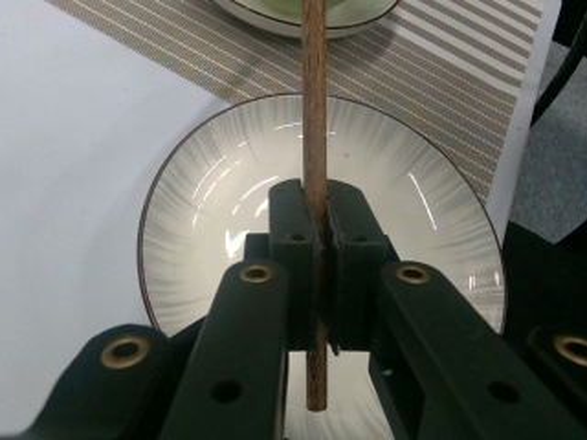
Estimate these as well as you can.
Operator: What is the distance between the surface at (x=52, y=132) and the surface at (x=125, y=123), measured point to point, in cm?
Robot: 4.1 cm.
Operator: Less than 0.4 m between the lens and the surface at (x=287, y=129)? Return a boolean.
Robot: True
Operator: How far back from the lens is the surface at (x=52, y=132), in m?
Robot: 0.229 m.
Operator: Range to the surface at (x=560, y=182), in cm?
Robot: 129.6 cm.
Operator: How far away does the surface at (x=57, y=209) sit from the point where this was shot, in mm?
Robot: 211 mm.
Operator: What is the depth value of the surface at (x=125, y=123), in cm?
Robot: 24.2 cm.
